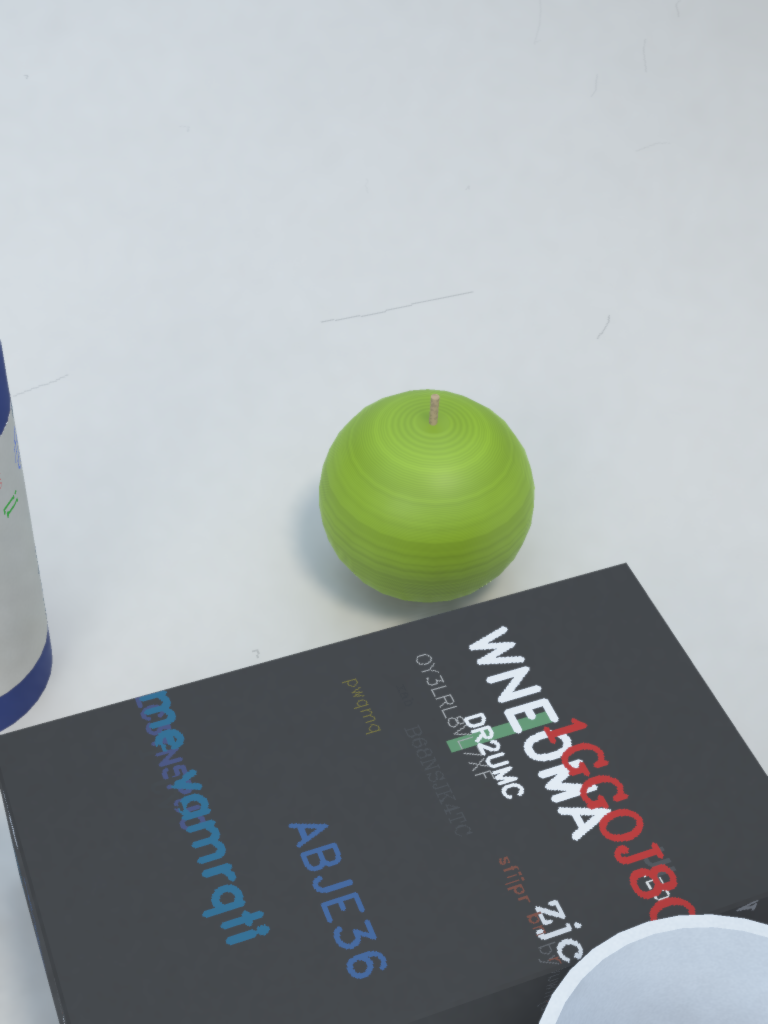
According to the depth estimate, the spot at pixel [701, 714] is 40cm from the camera.
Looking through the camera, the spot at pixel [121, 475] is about 54cm away.
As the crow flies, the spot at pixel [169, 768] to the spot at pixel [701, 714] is 13cm.
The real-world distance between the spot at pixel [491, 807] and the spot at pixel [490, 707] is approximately 3cm.
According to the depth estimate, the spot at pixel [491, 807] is 38cm from the camera.
